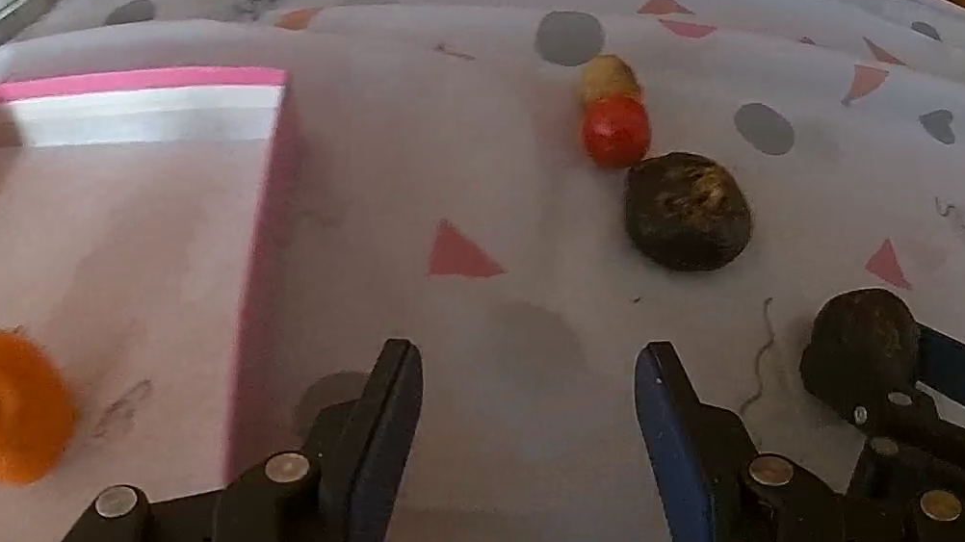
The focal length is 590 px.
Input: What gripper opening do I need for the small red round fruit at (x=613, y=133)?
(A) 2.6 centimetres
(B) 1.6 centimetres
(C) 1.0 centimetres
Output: A
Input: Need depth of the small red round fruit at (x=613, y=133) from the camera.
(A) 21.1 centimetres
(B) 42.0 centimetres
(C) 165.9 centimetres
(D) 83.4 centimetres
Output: A
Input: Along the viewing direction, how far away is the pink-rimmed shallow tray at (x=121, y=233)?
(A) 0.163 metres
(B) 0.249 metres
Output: A
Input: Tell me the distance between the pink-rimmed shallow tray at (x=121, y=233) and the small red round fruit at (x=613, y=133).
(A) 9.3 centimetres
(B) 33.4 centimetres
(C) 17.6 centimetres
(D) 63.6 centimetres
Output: C
